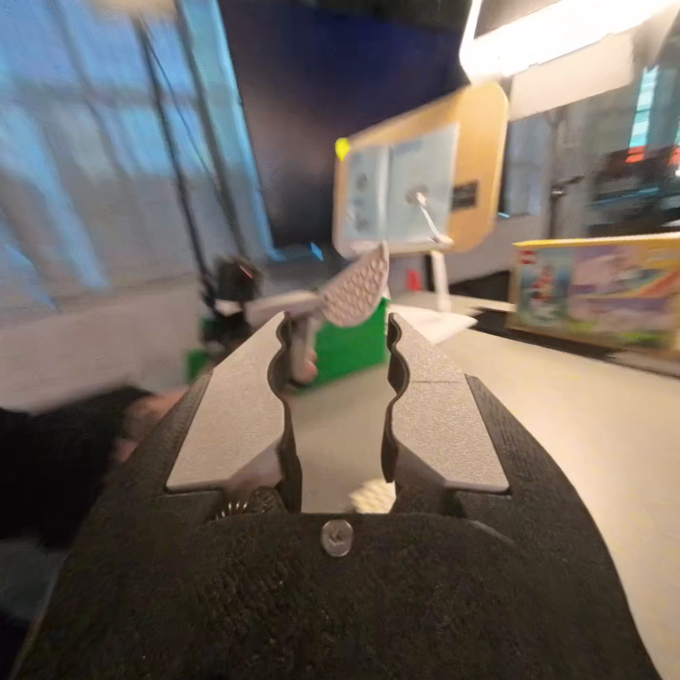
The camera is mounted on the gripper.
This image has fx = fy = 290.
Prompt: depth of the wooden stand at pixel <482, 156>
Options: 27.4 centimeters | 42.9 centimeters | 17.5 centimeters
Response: 42.9 centimeters

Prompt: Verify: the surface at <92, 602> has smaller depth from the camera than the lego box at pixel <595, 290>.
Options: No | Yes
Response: Yes

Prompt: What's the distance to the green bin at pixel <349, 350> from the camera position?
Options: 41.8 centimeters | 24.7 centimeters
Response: 41.8 centimeters

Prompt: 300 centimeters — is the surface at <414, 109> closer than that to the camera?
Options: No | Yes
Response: Yes

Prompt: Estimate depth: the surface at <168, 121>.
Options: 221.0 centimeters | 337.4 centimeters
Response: 221.0 centimeters

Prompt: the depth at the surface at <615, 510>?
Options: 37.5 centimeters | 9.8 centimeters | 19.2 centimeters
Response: 19.2 centimeters

